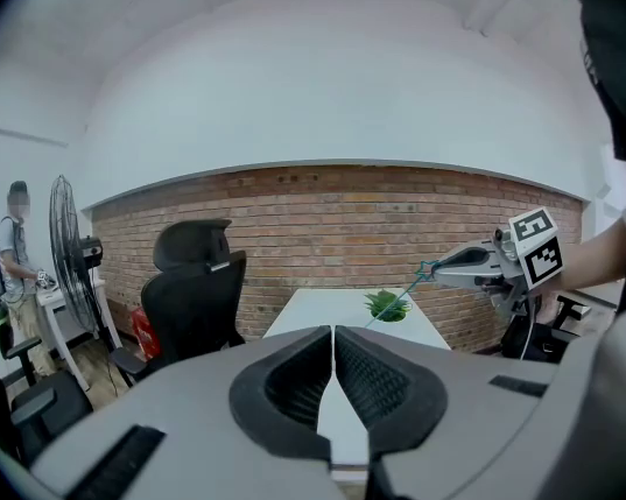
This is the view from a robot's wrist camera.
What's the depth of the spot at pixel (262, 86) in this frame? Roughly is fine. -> 751 mm
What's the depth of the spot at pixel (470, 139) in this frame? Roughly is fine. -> 656 mm
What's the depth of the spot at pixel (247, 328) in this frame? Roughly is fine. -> 1154 mm
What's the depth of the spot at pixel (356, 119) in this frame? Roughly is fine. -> 732 mm
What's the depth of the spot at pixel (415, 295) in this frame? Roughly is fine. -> 984 mm
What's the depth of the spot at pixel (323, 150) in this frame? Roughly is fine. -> 783 mm
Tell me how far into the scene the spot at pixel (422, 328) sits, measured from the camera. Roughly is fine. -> 554 mm
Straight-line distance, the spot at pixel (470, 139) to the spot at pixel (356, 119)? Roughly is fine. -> 680 mm
